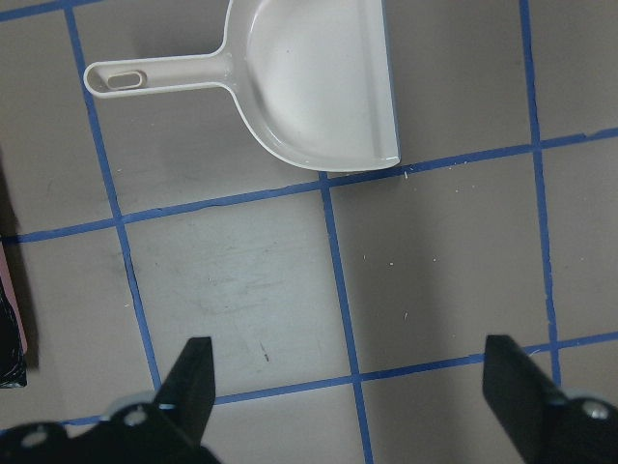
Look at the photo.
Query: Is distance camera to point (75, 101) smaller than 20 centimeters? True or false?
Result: false
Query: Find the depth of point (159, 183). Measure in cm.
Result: 51.2
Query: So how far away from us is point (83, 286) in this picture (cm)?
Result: 53.2
